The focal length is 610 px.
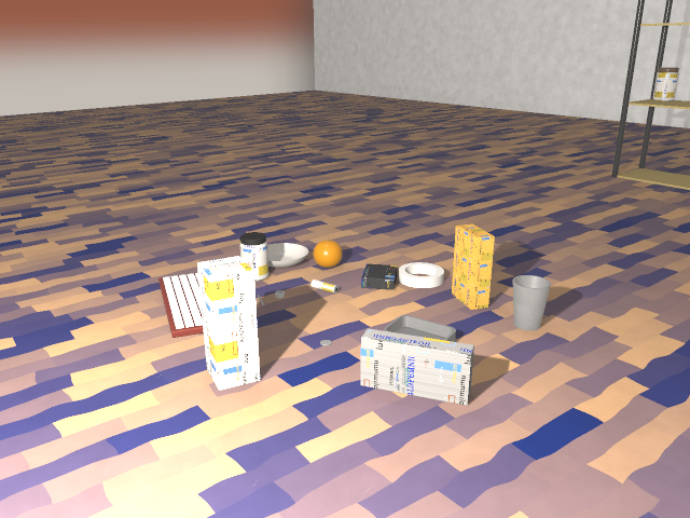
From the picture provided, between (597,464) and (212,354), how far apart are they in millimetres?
592

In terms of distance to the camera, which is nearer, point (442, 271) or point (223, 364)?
point (223, 364)

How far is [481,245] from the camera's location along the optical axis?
4.107ft

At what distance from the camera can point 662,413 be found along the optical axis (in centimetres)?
95.2

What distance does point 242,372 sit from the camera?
1009 mm

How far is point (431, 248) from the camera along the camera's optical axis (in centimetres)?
166.4

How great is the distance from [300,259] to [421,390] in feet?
2.01

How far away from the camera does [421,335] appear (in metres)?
1.18

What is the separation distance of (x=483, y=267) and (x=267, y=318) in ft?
1.50

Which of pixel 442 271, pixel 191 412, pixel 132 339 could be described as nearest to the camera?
pixel 191 412

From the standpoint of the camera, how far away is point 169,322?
3.972ft

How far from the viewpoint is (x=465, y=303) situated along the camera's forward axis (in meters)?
1.32

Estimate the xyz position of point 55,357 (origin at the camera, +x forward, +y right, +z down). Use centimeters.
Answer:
(110.0, -53.5, 18.2)

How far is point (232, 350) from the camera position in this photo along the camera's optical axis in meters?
0.99

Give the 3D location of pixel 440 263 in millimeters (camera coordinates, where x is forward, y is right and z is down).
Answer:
(1556, 240, 12)

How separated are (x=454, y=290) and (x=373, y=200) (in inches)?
33.20

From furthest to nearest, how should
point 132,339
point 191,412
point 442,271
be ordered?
point 442,271 > point 132,339 > point 191,412

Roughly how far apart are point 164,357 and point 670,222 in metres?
1.54

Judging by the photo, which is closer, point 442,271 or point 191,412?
point 191,412

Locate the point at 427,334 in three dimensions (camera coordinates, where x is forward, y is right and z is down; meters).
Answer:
(1.189, 0.159, 0.145)

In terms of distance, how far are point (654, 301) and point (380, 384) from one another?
700 millimetres

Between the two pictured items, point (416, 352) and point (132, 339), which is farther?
point (132, 339)

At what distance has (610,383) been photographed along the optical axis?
3.384 ft
